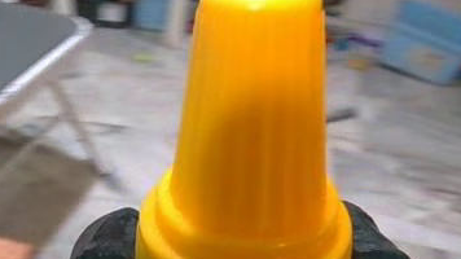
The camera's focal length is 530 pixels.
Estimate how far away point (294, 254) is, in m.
0.062
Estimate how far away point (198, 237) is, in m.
0.062
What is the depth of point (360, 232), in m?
0.080
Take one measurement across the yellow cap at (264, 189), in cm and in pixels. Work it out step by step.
True size ~ 2.3 cm
Opposite edges: (153, 189), (334, 189)
Apparent size = 334 - 153 = 181 px
